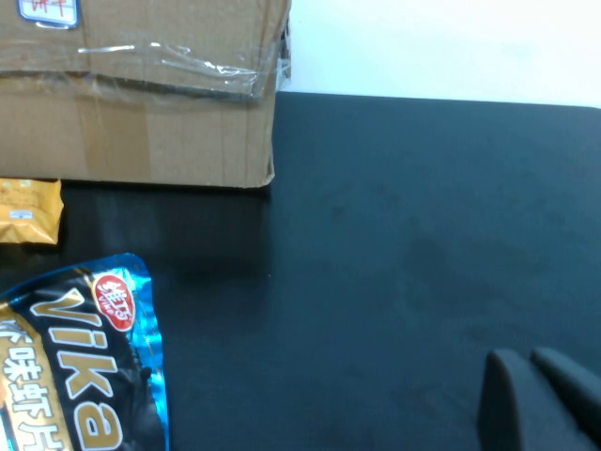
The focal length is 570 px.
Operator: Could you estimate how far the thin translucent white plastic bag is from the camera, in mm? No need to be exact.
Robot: The camera can't see the thin translucent white plastic bag from here.
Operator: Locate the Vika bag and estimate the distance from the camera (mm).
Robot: (75, 377), 294 mm
